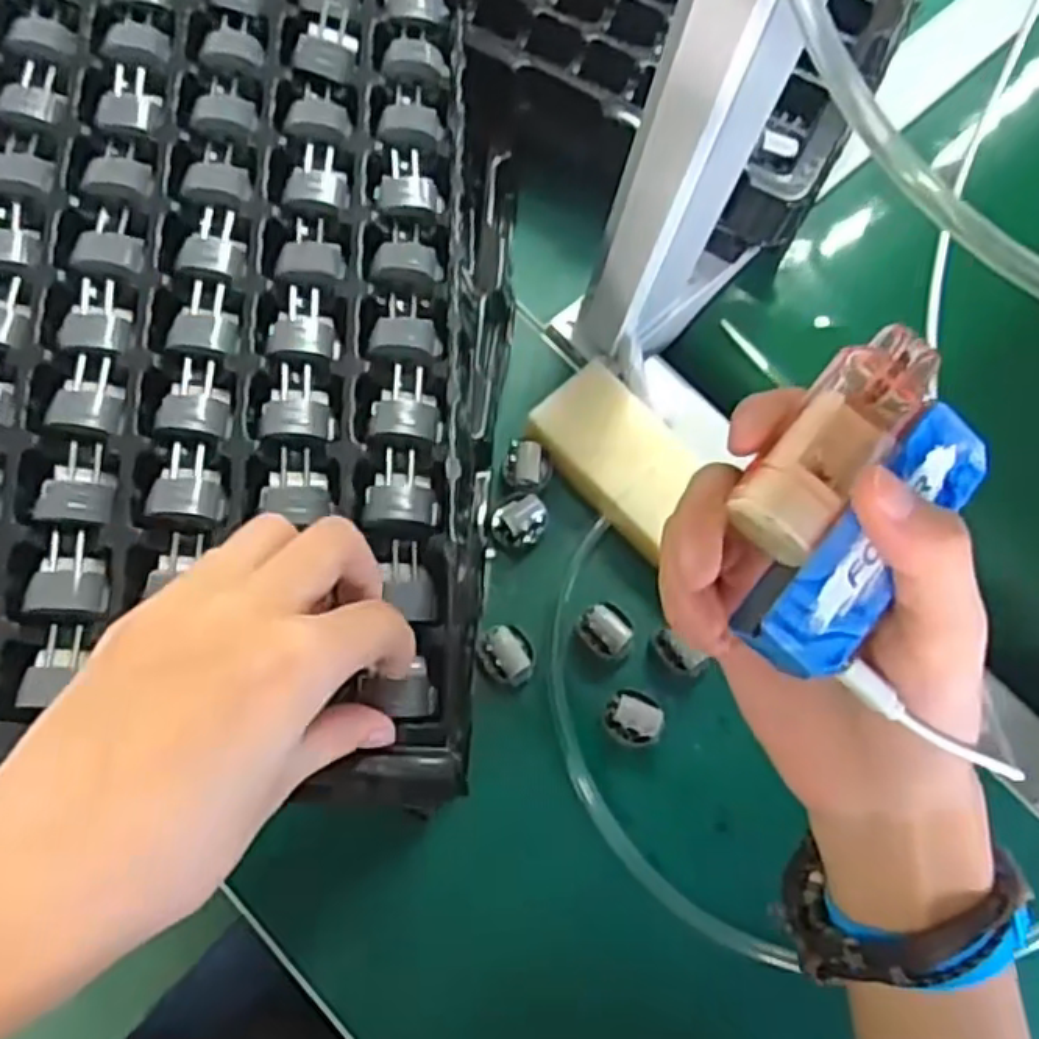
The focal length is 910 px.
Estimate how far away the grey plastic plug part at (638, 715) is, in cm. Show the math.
Endpoints: (603, 719), (665, 719)
Physical size ~ 2.9 cm
Size in pixels = 665 - 603 = 62 px
Distance = focal length * physical size / size in pixels = 910 * 2.9 / 62 = 42.6 cm
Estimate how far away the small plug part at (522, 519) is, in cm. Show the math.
Endpoints: (489, 522), (547, 522)
Physical size ~ 2.8 cm
Size in pixels = 547 - 489 = 58 px
Distance = focal length * physical size / size in pixels = 910 * 2.8 / 58 = 43.9 cm
